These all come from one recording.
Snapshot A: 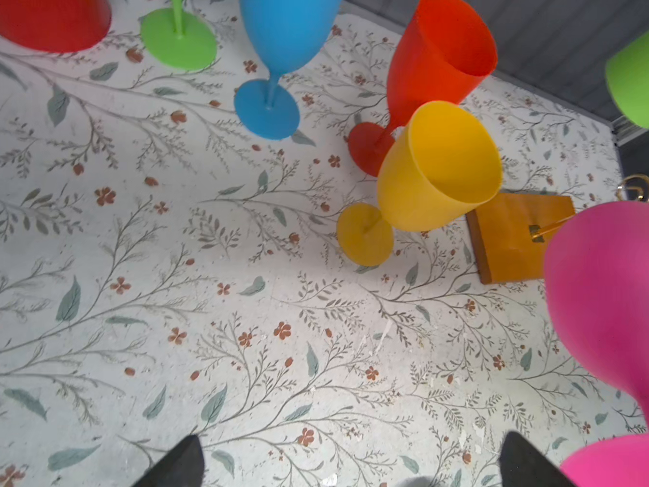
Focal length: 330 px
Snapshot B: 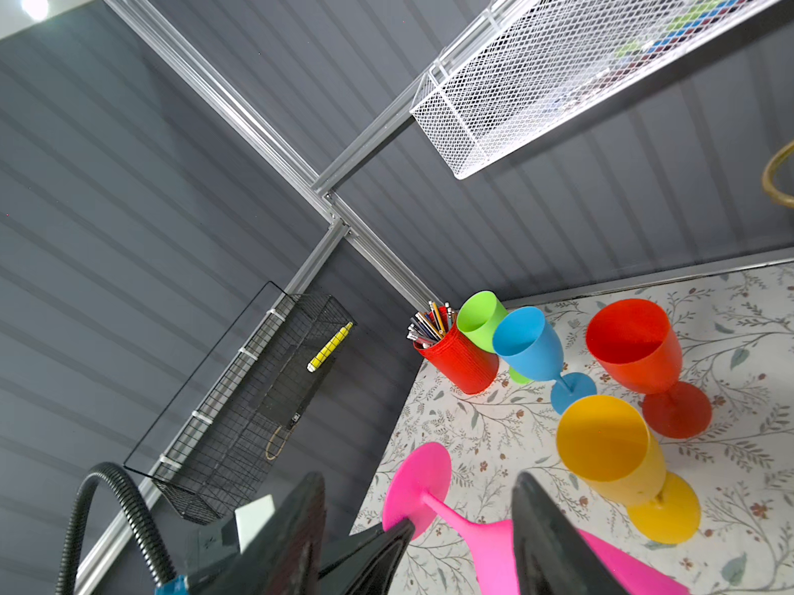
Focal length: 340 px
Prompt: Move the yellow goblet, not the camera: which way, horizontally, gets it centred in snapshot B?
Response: left

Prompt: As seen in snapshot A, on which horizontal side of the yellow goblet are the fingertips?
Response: left

